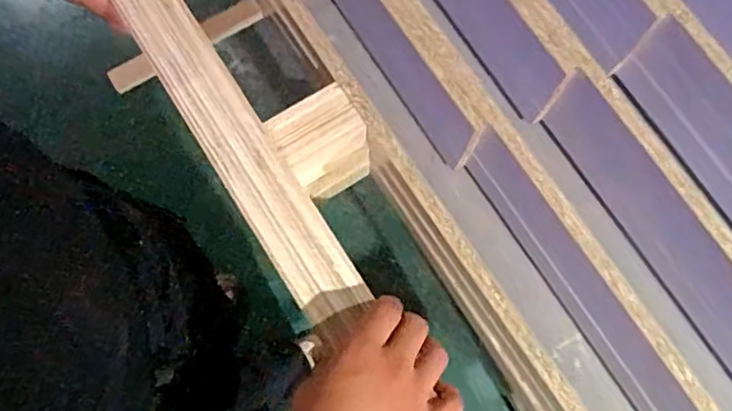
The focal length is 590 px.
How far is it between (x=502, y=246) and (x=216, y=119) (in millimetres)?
350

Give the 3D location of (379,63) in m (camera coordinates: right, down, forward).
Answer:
(0.016, -0.168, 0.704)

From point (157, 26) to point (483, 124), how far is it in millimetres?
307

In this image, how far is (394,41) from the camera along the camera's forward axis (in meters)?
0.622

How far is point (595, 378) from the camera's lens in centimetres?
62.4

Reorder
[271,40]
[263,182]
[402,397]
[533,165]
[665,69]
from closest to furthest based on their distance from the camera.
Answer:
[402,397]
[263,182]
[533,165]
[665,69]
[271,40]

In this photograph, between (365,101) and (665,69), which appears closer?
(365,101)

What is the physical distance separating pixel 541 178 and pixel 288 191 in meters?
0.233

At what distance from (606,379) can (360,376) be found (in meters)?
0.340

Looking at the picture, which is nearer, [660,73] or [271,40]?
[660,73]

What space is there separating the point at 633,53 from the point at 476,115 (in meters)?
0.215

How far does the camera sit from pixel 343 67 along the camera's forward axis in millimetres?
566

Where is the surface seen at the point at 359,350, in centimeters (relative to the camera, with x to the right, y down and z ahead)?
(-0.5, 10.1, 41.4)

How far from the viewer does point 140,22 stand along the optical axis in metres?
0.525

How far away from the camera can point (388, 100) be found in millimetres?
719

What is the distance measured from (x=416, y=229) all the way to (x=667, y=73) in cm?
31.1

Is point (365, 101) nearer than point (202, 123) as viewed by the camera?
No

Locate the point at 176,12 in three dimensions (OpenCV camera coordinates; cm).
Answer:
(-16.8, -17.1, 52.4)

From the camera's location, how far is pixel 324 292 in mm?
468

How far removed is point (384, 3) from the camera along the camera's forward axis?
591 mm

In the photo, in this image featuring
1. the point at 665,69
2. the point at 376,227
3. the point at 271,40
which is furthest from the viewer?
the point at 376,227

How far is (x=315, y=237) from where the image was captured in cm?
48.0

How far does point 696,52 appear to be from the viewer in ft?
1.931
